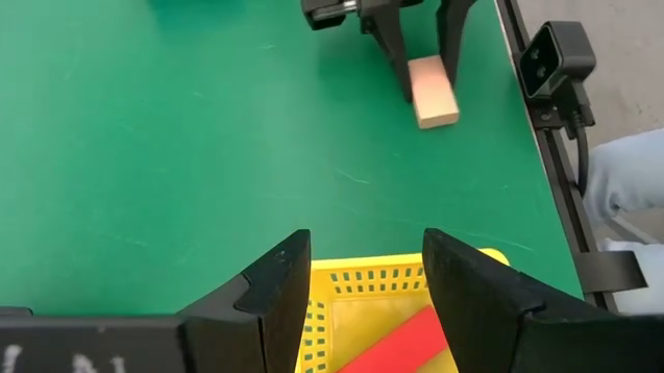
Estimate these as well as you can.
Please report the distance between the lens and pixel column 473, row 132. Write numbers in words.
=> Two hundred seventy-seven millimetres.
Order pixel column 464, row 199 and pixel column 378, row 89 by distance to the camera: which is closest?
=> Pixel column 464, row 199.
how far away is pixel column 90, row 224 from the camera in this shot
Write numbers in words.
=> Two hundred sixty-seven millimetres.
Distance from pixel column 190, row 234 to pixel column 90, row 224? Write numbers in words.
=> Eighty-four millimetres.
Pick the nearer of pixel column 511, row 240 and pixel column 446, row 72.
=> Pixel column 511, row 240.
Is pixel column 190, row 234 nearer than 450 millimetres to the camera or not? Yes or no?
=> Yes.
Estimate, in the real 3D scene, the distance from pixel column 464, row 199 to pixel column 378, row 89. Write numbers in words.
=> One hundred twenty-two millimetres.
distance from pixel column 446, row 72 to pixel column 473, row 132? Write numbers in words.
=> Fifty-five millimetres.
